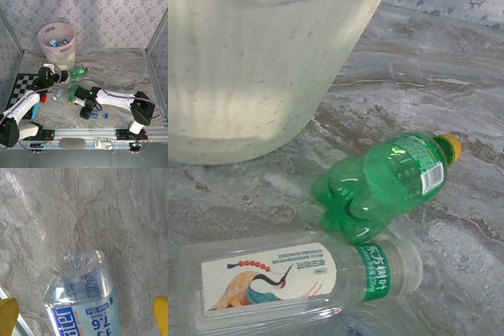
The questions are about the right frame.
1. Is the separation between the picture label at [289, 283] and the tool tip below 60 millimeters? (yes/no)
no
